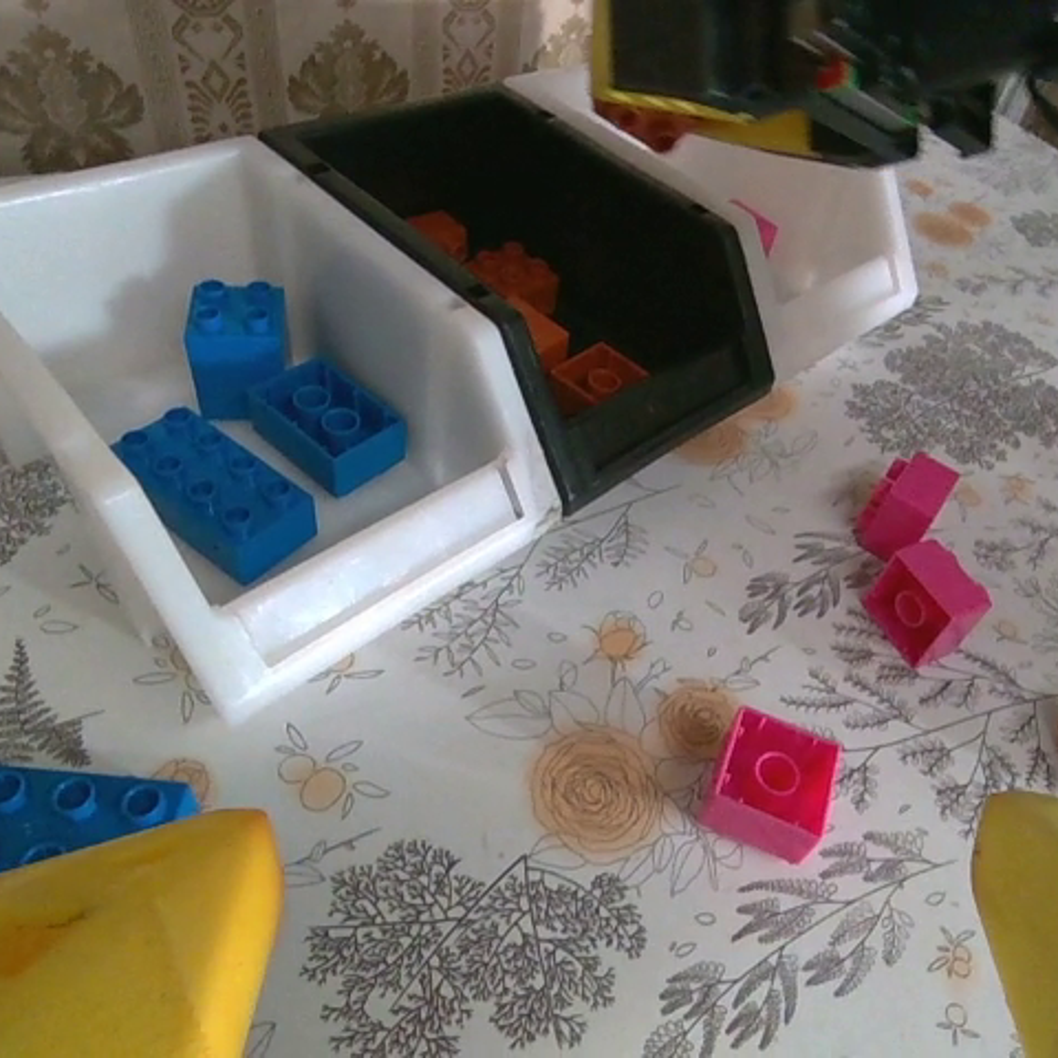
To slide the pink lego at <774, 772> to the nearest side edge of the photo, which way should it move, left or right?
right
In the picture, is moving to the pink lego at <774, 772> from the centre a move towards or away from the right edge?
towards
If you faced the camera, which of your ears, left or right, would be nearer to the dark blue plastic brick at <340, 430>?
right
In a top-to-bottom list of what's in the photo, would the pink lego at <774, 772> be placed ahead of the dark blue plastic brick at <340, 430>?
no
